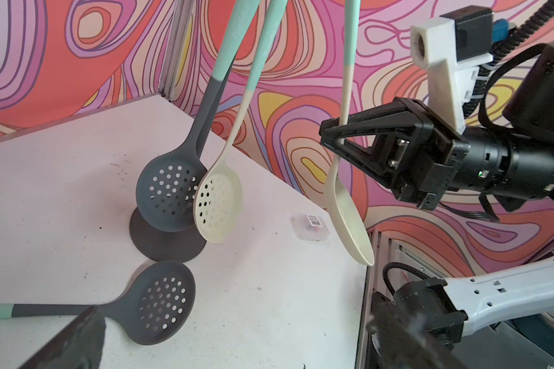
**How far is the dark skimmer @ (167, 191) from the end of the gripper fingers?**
approximately 32.2 centimetres

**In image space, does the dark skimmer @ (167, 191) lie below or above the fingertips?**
above

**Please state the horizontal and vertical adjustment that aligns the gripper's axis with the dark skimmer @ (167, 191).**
10.3 centimetres left and 12.6 centimetres down

